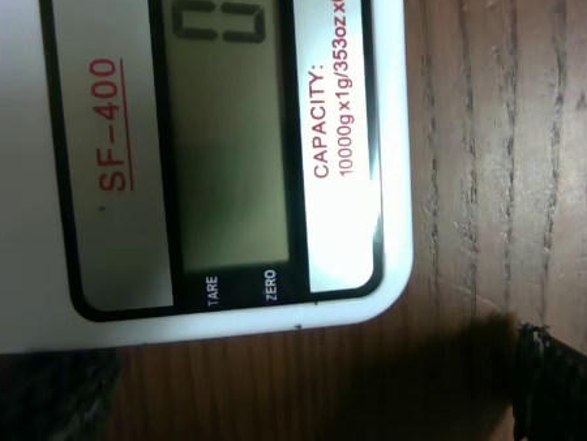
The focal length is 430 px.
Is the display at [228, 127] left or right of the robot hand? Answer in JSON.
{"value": "left"}
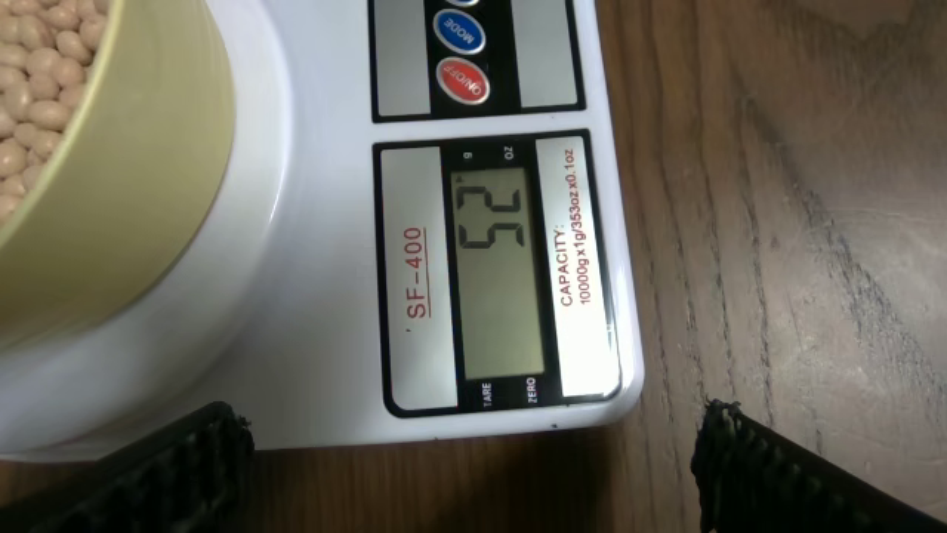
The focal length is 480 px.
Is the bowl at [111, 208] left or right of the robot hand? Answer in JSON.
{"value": "left"}
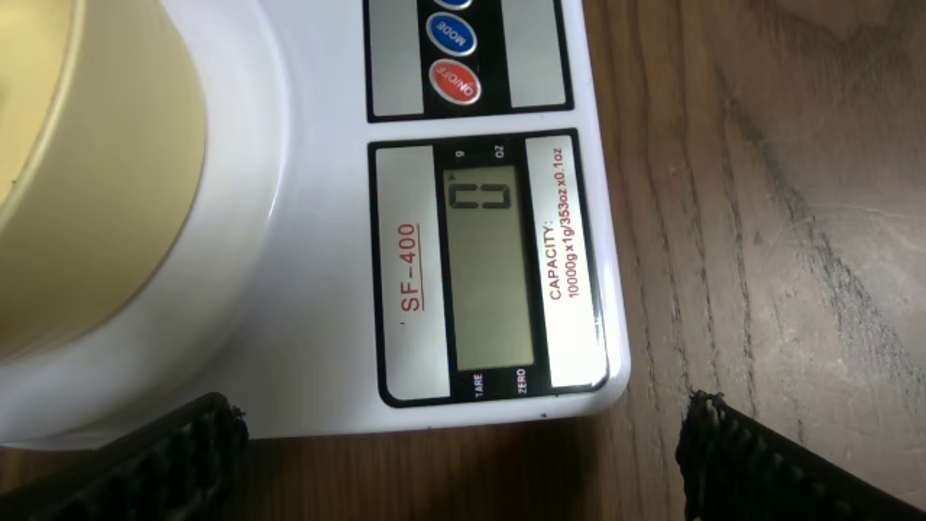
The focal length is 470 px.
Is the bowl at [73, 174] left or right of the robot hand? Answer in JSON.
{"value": "left"}
